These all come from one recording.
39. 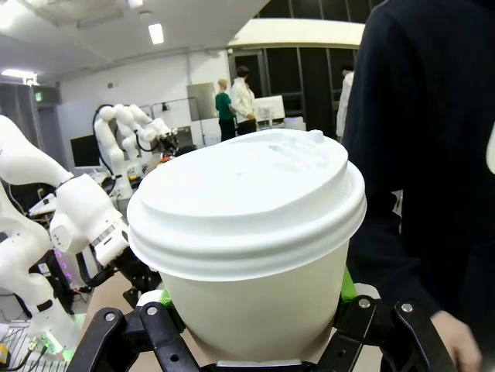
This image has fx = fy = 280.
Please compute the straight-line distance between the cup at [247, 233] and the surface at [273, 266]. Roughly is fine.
0.01 metres.
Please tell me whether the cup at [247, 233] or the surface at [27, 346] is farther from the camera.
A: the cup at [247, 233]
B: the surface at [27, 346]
B: the surface at [27, 346]
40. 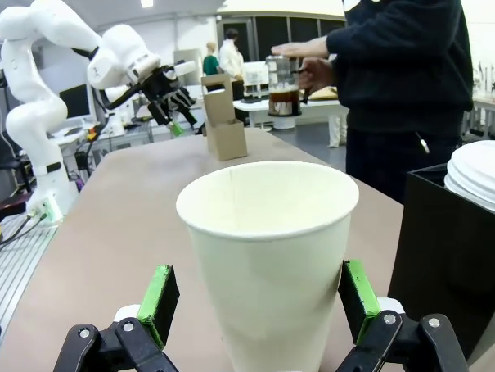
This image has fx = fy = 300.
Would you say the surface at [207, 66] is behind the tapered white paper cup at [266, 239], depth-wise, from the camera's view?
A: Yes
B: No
A: Yes
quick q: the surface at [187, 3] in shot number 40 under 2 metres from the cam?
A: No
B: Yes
A: No
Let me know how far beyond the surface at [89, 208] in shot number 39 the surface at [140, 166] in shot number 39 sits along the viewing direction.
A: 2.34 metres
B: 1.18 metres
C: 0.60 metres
A: 2.34 metres
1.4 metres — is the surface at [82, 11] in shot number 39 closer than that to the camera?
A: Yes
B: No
B: No
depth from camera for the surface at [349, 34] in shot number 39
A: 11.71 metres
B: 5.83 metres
B: 5.83 metres
